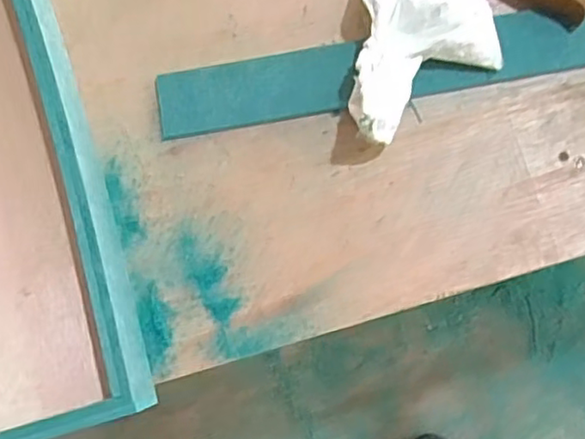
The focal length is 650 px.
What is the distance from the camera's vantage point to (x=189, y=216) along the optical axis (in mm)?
491

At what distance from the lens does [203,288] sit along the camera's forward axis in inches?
18.91

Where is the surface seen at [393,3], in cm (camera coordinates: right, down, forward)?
(7.2, -15.5, 46.6)

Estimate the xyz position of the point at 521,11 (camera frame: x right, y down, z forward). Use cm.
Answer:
(17.4, -15.8, 48.8)

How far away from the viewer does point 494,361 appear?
1.219 metres

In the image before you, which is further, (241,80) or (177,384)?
(177,384)

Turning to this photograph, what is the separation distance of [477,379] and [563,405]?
0.541ft

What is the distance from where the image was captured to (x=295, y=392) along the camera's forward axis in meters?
1.241

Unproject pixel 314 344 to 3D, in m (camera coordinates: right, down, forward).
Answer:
(0.043, 0.237, 1.241)

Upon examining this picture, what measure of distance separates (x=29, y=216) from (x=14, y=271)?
40 millimetres

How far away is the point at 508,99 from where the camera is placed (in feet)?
1.594

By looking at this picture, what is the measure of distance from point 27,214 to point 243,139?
0.164 metres

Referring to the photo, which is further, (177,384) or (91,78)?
(177,384)

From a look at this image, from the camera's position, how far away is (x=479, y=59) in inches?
18.47

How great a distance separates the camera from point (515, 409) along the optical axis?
3.962 ft

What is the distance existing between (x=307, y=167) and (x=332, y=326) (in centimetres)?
11.8

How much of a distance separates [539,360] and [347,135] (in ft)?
2.956

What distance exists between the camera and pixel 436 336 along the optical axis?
3.980 feet

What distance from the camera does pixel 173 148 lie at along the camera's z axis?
0.499m

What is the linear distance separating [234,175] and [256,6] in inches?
5.44
